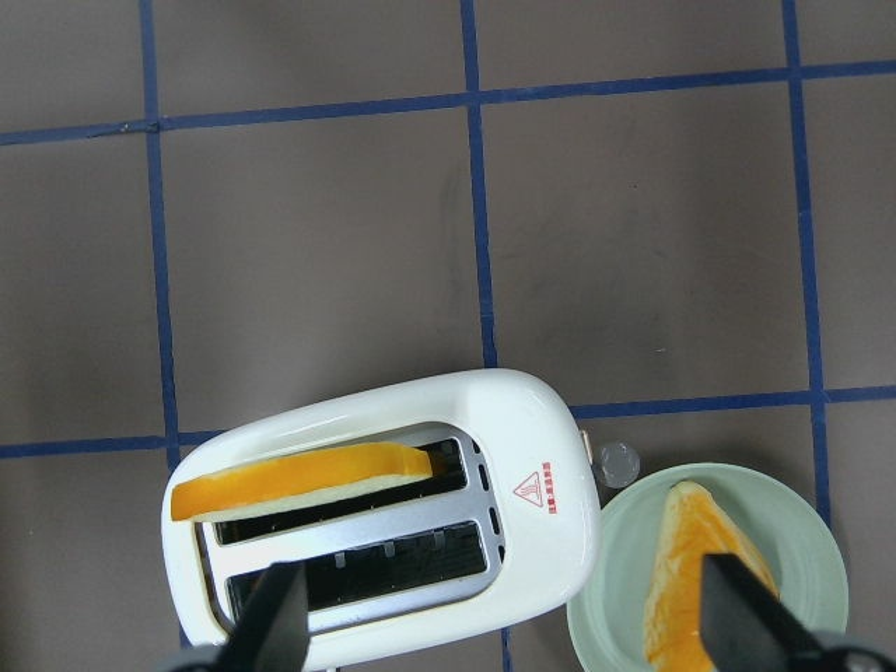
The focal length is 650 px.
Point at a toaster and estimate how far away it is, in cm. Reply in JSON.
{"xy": [458, 553], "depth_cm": 33.7}
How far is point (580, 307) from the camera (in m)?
0.486
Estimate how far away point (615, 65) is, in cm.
48.3
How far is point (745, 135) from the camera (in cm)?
48.2
